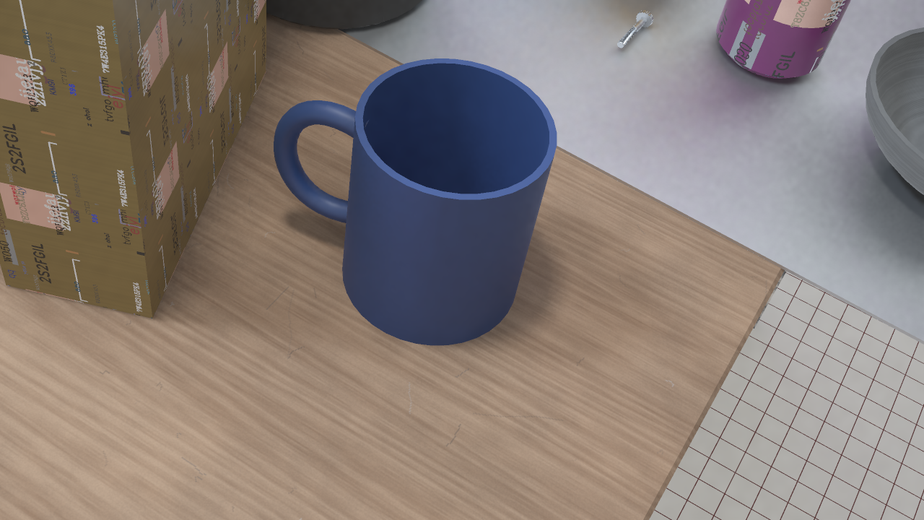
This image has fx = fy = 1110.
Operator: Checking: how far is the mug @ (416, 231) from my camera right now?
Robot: Relative to the camera, the mug @ (416, 231) sits at a depth of 0.422 meters.
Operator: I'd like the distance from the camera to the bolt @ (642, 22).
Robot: The bolt @ (642, 22) sits 0.628 meters from the camera.
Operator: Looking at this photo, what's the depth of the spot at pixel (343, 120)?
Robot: The distance between the camera and the spot at pixel (343, 120) comes out to 0.443 meters.
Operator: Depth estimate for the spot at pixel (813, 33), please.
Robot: Measured from the camera, the spot at pixel (813, 33) is 0.593 meters away.
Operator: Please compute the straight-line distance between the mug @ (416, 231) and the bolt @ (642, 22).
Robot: Going straight from the mug @ (416, 231) to the bolt @ (642, 22) covers 0.269 meters.
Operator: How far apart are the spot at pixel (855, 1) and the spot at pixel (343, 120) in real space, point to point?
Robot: Taking depth into account, the spot at pixel (855, 1) and the spot at pixel (343, 120) are 0.390 meters apart.
